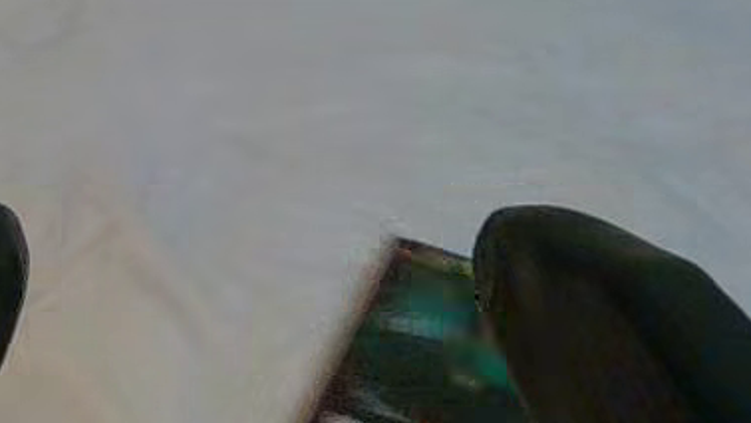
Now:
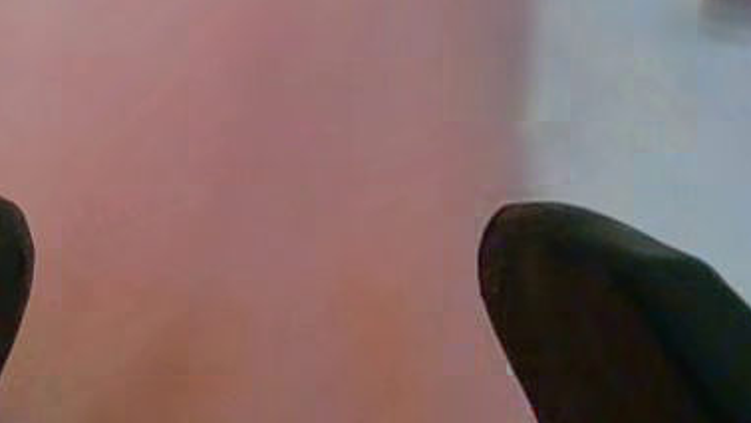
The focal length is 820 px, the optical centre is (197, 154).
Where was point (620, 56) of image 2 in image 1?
out of view
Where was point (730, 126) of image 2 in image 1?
out of view
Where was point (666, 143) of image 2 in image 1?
out of view
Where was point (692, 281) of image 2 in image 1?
on the gripper
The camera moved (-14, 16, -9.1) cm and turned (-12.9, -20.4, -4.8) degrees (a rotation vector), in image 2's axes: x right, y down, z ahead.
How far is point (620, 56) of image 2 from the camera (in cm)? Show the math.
Same point in image 1: out of view, so can't triangulate
Estimated depth ≈ 35.0 cm
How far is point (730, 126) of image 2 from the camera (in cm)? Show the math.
Same point in image 1: out of view, so can't triangulate
Estimated depth ≈ 31.3 cm
